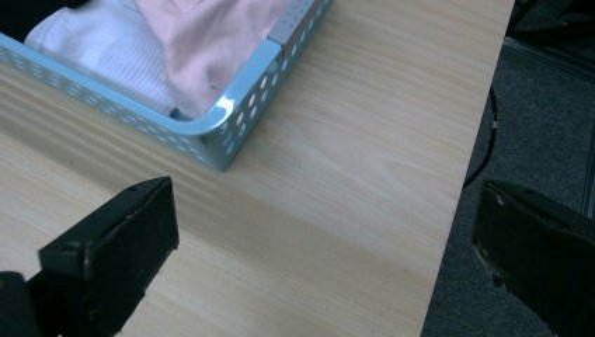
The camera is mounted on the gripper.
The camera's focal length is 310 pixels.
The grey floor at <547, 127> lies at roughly ninety-three centimetres from the camera.
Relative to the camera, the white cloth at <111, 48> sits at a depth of twenty-two centimetres.
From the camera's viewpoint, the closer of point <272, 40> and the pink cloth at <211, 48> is point <272, 40>.
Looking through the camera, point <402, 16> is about twenty-seven centimetres away.
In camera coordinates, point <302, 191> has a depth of twenty-one centimetres.
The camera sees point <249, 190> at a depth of twenty-one centimetres.
